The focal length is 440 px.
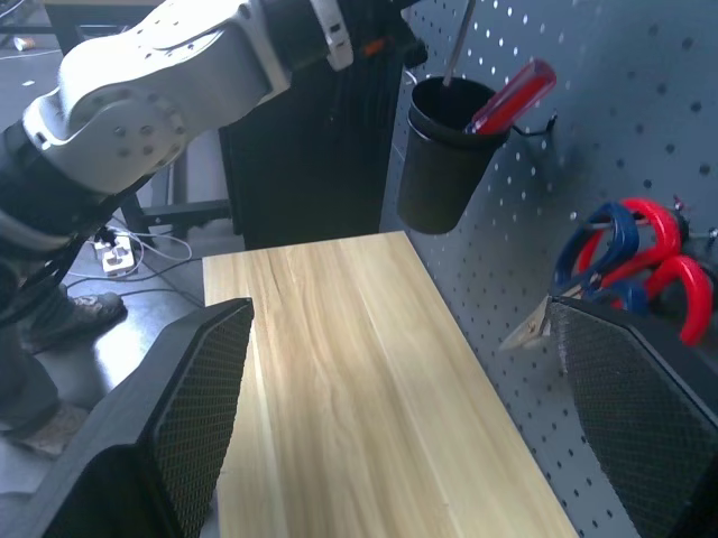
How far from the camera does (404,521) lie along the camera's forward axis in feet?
1.215

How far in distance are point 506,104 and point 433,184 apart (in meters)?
0.082

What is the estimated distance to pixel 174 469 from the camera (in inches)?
2.48

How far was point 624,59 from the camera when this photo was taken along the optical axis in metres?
0.267

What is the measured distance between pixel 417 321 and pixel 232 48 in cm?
39.8

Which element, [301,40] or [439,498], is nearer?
[301,40]

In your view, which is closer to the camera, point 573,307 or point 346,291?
point 573,307

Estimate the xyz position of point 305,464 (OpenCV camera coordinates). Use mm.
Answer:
(-43, 179, 402)

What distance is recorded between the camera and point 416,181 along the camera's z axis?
1.188ft

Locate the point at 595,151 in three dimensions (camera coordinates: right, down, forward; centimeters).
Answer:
(16.3, -7.9, 29.7)

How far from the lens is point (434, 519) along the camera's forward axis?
1.224ft

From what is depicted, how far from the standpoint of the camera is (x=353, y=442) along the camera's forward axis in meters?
0.420

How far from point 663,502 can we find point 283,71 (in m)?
0.225

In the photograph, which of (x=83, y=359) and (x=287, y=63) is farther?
(x=83, y=359)

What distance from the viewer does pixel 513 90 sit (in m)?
0.290

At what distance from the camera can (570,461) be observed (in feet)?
1.197

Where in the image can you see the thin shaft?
(459, 39)

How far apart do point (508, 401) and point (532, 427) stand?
40 millimetres
